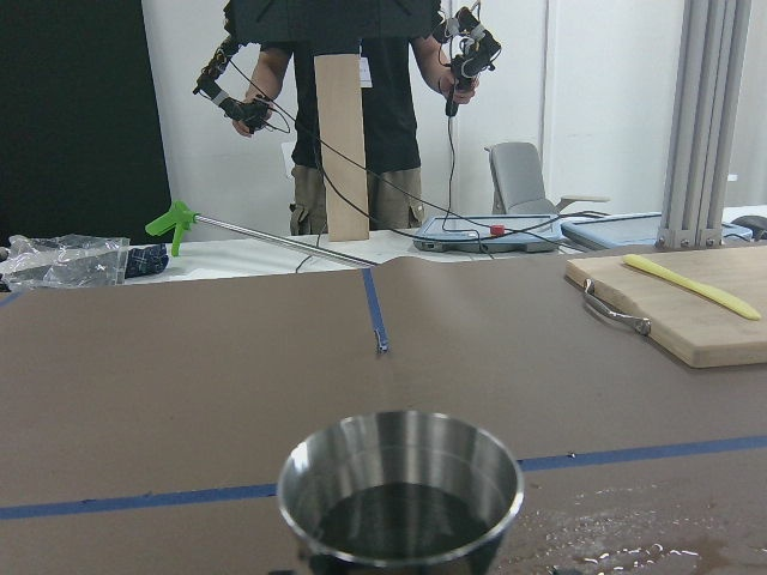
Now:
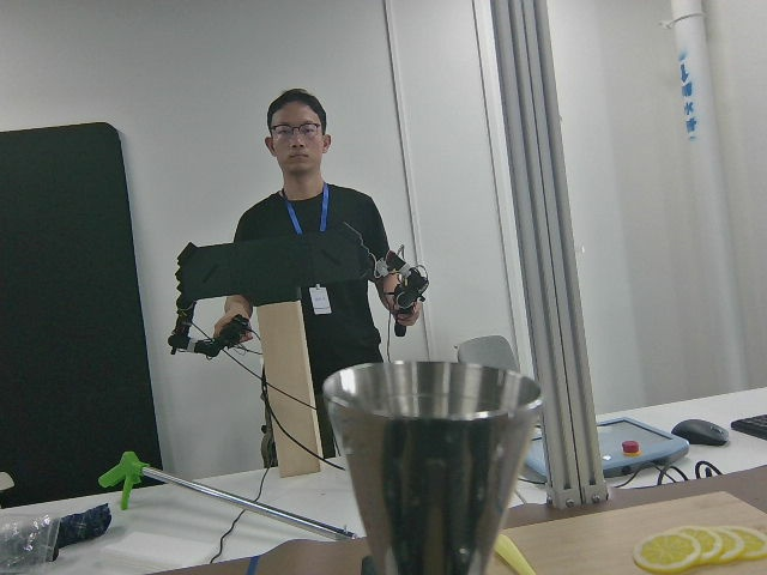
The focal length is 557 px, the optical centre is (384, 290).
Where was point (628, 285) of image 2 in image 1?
[666, 104]
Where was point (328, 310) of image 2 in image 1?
[369, 84]
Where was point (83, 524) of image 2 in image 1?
[143, 259]
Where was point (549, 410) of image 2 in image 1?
[686, 147]
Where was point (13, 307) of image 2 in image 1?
[11, 61]
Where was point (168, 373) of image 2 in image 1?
[181, 152]
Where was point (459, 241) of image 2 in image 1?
[500, 34]
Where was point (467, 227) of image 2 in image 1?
[511, 18]
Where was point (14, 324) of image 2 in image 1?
[14, 80]
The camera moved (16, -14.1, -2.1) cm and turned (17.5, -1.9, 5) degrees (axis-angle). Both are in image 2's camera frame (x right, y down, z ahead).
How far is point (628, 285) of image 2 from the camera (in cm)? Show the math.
In image 1: (666, 104)
Lens distortion: small
Corrected for the turn = (666, 104) rotated by (-17.5, 1.9, -5) degrees = (663, 256)
Parallax in x = 663 - 628 = 35 px
Pixels from centre = 663 - 384 = 279 px
Depth = (focal length * move right - pixels from centre * move ahead) / parallax = (557 * 16 - 279 * (-2.1)) / 35 = (8912 - (-585.9)) / 35 = 9497.9 / 35 = 271.4 cm
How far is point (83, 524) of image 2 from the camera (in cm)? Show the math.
In image 1: (143, 259)
Lens distortion: small
Corrected for the turn = (143, 259) rotated by (-17.5, 1.9, -5) degrees = (162, 452)
Parallax in x = 162 - 83 = 79 px
Pixels from centre = 162 - 384 = -222 px
Depth = (focal length * move right - pixels from centre * move ahead) / parallax = (557 * 16 - (-222) * (-2.1)) / 79 = (8912 - 466.2) / 79 = 8445.8 / 79 = 106.9 cm
